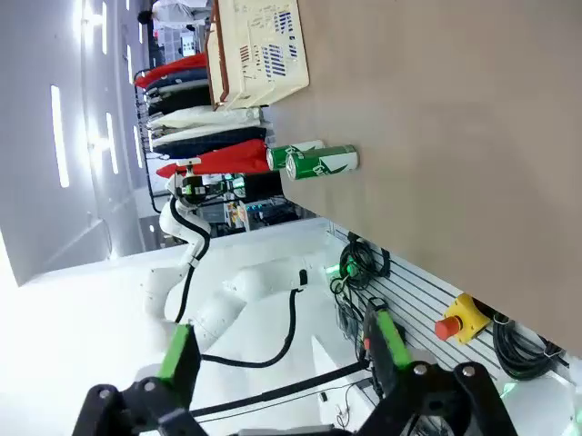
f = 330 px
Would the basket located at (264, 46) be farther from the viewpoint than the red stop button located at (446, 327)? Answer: yes
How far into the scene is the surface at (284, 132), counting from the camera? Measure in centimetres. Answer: about 101.9 centimetres
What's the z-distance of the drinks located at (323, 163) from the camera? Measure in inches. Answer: about 23.7 inches
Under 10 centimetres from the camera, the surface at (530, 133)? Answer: no
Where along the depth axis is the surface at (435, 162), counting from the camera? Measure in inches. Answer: about 16.1 inches
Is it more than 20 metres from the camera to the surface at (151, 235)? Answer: no
